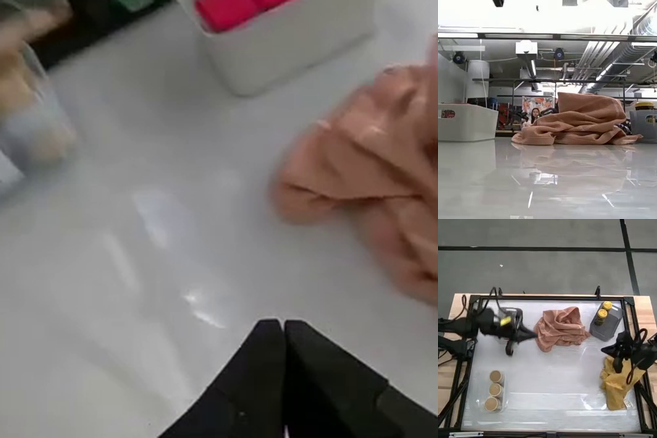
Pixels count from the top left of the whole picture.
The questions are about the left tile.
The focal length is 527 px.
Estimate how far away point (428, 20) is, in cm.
54.7
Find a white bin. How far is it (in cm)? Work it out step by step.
Position in the image: (296, 32)
Edges: (200, 37), (373, 11)
Size in pixels = sqrt((373 - 200)^2 + (37 - 11)^2) = 175 px
Physical size ≈ 18.1 cm
Distance from the camera = focal length * physical size / size in pixels = 527 * 18.1 / 175 = 54.5 cm
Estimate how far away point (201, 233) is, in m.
0.471
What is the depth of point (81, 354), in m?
0.435
